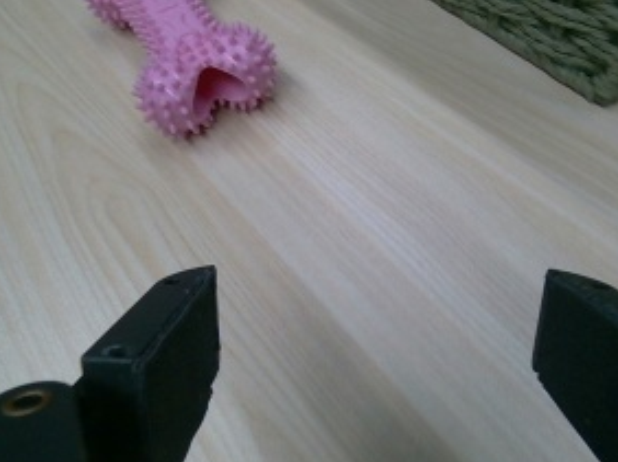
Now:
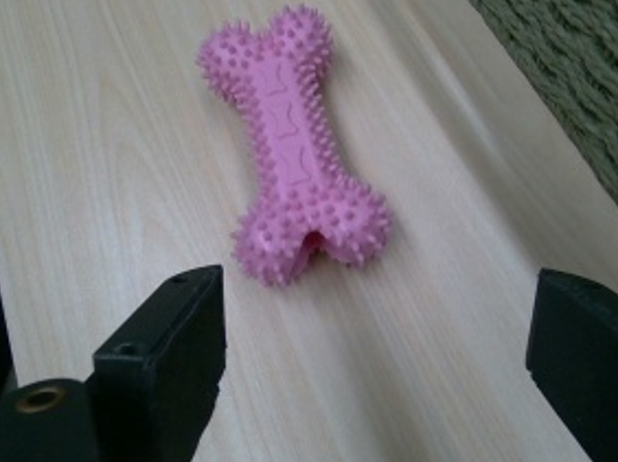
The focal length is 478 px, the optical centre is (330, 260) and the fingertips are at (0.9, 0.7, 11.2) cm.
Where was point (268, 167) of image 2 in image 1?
[155, 33]
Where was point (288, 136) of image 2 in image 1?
[169, 10]
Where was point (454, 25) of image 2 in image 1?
out of view
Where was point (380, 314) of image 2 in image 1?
[289, 142]
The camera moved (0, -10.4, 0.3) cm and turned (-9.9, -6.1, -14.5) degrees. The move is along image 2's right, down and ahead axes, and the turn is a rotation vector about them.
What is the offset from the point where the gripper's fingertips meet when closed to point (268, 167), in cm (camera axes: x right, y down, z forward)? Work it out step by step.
Same point in image 1: (155, 33)
Lens distortion: small
With the camera's turn undone = (155, 33) rotated by (9.9, 6.1, 14.5) degrees = (272, -104)
Shift in y = -104 − 167 = -271 px
Pixels from centre = -104 − 260 = -364 px
Depth = (focal length × move down − pixels from centre × move ahead) / shift = (478 × (-10.4) − (-364) × 0.3) / (-271) = (-4971.2 − (-109.2)) / (-271) = -4862 / (-271) = 17.9 cm
Right of the camera = (x − centre x) × depth / focal length = (268 − 330) × 17.9 / 478 = -2.3 cm
Down from the camera = (y − centre y) × depth / focal length = (167 − 260) × 17.9 / 478 = -3.5 cm
Offset = (right, down, depth) − fingertips = (-2.3, -3.5, 17.9) − (0.9, 0.7, 11.2) = (-3.2, -4.2, 6.7) cm
Between the fingers? no
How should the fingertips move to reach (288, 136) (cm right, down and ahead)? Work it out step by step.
Same point in image 1: (169, 10)
Lens distortion: small
With the camera's turn undone = (169, 10) rotated by (9.9, 6.1, 14.5) degrees = (292, -129)
Shift in y = -129 − 136 = -265 px
Pixels from centre = -129 − 260 = -389 px
Depth = (focal length × move down − pixels from centre × move ahead) / shift = (478 × (-10.4) − (-389) × 0.3) / (-265) = (-4971.2 − (-116.7)) / (-265) = -4854.5 / (-265) = 18.3 cm
Right of the camera = (x − centre x) × depth / focal length = (288 − 330) × 18.3 / 478 = -1.6 cm
Down from the camera = (y − centre y) × depth / focal length = (136 − 260) × 18.3 / 478 = -4.7 cm
Offset = (right, down, depth) − fingertips = (-1.6, -4.7, 18.3) − (0.9, 0.7, 11.2) = (-2.5, -5.4, 7.1) cm
Between the fingers? no
